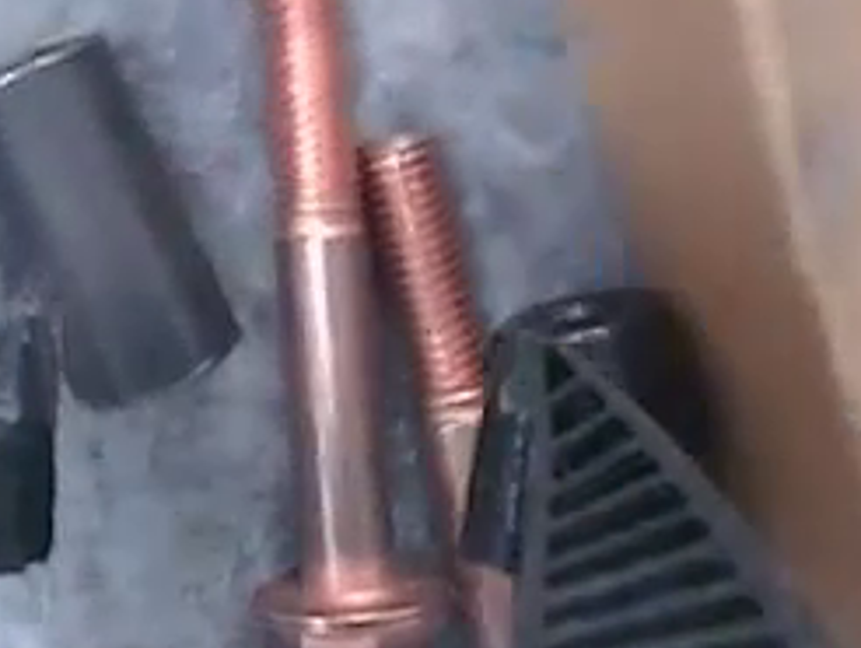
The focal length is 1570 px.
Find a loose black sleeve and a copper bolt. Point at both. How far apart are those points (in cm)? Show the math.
Loose black sleeve: at (89, 218), depth ≈ 15.2 cm
Copper bolt: at (313, 327), depth ≈ 16.3 cm
Offset in the image plane ≈ 2.5 cm
Depth offset = 16.3 − 15.2 = 1.1 cm
Straight-line distance = √(offset in the image plane² + depth offset²) = √(2.5² + 1.1²) = 2.7 cm
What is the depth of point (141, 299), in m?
0.153
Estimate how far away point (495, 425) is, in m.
0.120
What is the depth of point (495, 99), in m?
0.175
